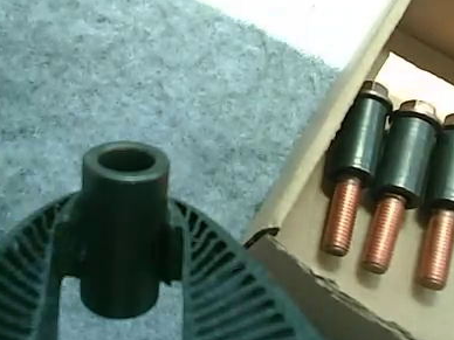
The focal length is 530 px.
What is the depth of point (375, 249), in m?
0.196
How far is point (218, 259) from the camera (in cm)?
10.0
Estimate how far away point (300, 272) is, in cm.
15.6
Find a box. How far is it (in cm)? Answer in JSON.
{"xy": [437, 48], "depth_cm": 25.7}
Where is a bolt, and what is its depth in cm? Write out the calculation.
Position in the image: (356, 145)
Opposite edges: (327, 252), (373, 82)
Size in pixels = √((373 - 327)² + (252 - 82)²) = 176 px
Actual size ≈ 7.4 cm
Depth = focal length · actual size / size in pixels = 530 · 7.4 / 176 = 22.3 cm
